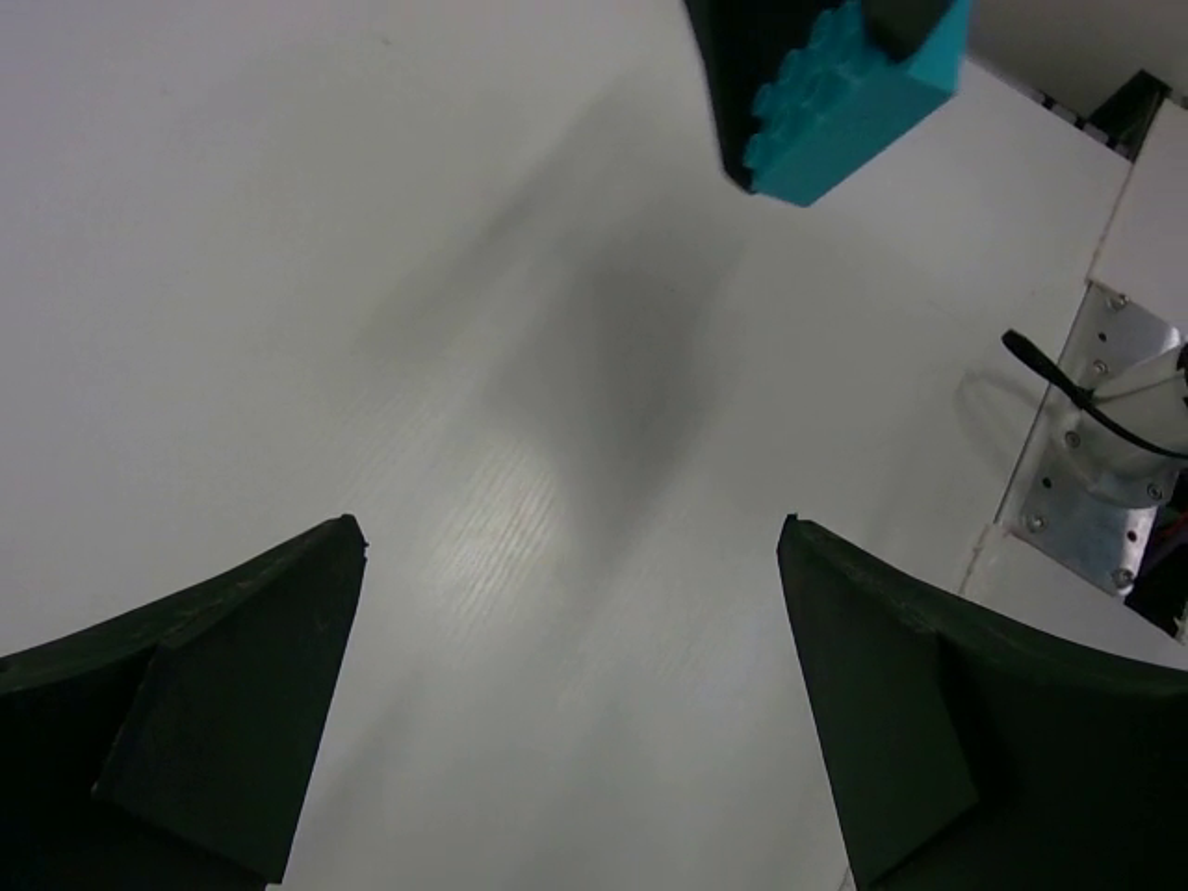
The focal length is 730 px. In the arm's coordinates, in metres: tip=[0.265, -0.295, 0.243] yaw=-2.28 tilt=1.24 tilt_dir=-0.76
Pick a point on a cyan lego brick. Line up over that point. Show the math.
Cyan lego brick: at (839, 103)
Spot straight below the gripper: (519, 647)
Error right in the picture ≈ 0.059 m
Error up in the picture ≈ 0.095 m
Picture right, in the arm's axes = (cos(yaw), sin(yaw)) = (cos(-2.28), sin(-2.28)) = (-0.651, -0.759)
Picture up, in the arm's axes = (-sin(yaw), cos(yaw)) = (0.759, -0.651)
Move = error right × picture right + error up × picture up = 0.059 × (-0.651, -0.759) + 0.095 × (0.759, -0.651) = (0.034, -0.107) m
New position = tip + move = (0.265, -0.295) + (0.034, -0.107) = (0.299, -0.402) m
Distance to move = √(0.034² + (-0.107)²) = 0.112 m
Lined up before the move (within 0.02 m)? 0.112 ≥ 0.02, so no
